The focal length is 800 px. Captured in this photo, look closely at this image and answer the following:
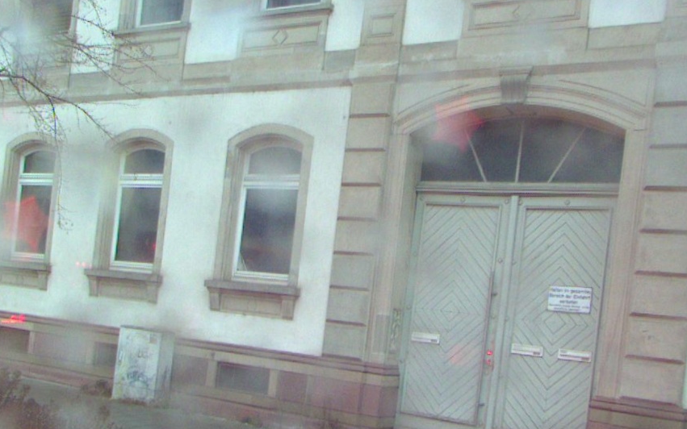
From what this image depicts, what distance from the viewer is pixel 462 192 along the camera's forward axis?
10.1 meters

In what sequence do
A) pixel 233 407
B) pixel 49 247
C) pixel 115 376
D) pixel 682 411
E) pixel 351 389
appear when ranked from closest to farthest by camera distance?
pixel 682 411 < pixel 351 389 < pixel 233 407 < pixel 115 376 < pixel 49 247

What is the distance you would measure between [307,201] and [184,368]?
2837 mm

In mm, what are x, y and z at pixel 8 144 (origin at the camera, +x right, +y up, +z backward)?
(-5803, 1153, -13733)

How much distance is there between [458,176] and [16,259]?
7.88 meters

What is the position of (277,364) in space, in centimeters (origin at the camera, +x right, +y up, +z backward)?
(-88, -191, -1038)

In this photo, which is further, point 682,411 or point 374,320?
point 374,320

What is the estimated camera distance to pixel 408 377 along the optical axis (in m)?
10.0

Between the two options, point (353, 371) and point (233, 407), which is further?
point (233, 407)

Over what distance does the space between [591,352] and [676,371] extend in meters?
1.05

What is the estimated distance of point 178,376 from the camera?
1113cm

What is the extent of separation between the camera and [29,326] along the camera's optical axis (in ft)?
42.0

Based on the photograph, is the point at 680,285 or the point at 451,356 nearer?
the point at 680,285

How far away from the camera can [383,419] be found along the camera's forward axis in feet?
31.7

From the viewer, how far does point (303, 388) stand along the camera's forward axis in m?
10.1

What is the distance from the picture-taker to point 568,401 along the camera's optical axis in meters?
9.08

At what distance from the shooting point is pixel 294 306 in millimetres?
10459

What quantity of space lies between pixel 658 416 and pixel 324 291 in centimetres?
420

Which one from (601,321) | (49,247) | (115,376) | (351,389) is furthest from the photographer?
(49,247)

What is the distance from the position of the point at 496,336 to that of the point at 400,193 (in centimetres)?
205

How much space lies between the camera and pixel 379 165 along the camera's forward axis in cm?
1016

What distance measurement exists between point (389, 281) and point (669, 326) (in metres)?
3.23

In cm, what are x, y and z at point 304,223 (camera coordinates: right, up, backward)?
(-53, -13, -1060)
